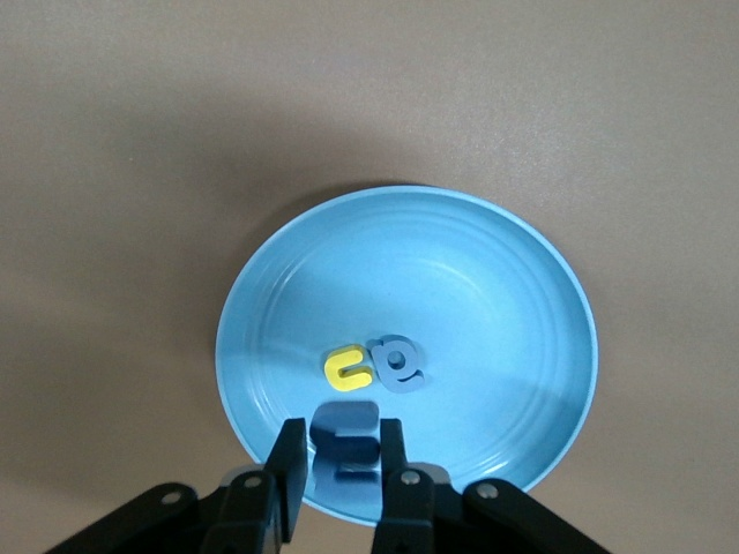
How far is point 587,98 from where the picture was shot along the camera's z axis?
214mm

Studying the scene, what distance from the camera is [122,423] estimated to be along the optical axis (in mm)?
276

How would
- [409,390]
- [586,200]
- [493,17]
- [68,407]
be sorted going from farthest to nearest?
1. [68,407]
2. [409,390]
3. [586,200]
4. [493,17]

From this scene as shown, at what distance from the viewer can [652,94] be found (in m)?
0.213

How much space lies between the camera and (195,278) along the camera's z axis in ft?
0.811

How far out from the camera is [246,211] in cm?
23.6

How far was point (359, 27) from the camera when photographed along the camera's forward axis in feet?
0.685

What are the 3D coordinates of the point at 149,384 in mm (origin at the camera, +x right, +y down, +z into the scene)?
(-134, 64, 268)

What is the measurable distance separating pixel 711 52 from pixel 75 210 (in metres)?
0.327

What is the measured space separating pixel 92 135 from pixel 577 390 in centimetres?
28.5

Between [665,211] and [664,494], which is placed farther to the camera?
[664,494]

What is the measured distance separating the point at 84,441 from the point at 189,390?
3.25 inches

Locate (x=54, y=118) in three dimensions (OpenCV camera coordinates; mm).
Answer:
(-162, -82, 225)

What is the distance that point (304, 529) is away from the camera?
0.968 ft

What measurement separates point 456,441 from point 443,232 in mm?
125

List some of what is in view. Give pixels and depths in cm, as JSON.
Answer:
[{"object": "yellow letter", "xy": [346, 369], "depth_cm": 25.4}, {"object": "dark blue letter", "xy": [346, 423], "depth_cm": 14.6}, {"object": "blue plate", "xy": [462, 301], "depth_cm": 24.0}]

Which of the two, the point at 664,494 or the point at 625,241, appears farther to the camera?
the point at 664,494

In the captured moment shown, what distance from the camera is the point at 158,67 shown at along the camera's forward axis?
0.712 feet
